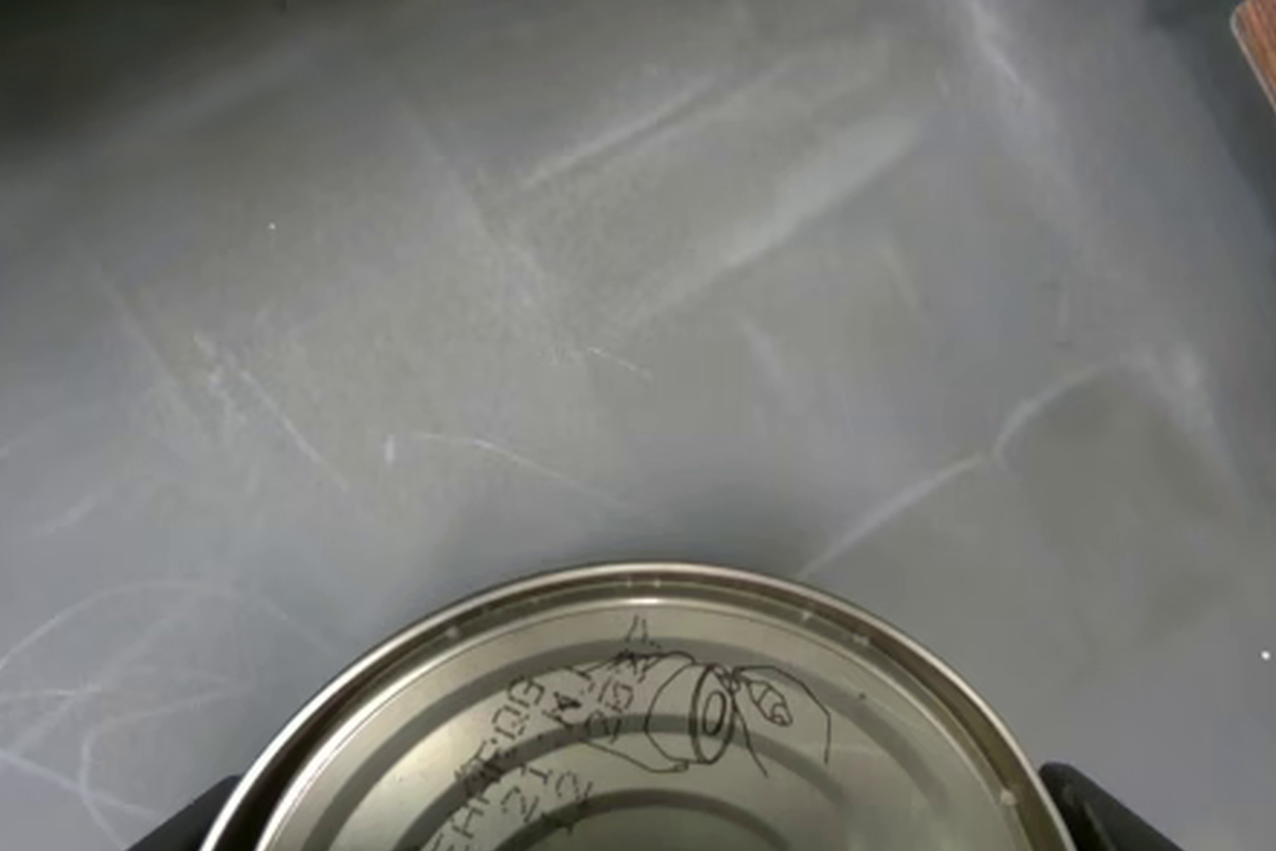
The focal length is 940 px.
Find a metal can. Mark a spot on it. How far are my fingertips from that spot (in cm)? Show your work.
Where the fingertips would meet: at (649, 826), depth ≈ 9.5 cm
Metal can: at (646, 748), depth ≈ 8.2 cm
Ahead = object depth − fingertip depth = 8.2 − 9.5 = -1.3 cm
Right of the fingertips ≈ 0.0 cm
Down from the fingertips ≈ -1.2 cm
Distance = √(ahead² + right² + down²) = √((-1.3)² + 0.0² + (-1.2)²) = 1.8 cm
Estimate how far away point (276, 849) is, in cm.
8.0
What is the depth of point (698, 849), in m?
0.081
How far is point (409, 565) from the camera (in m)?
0.107
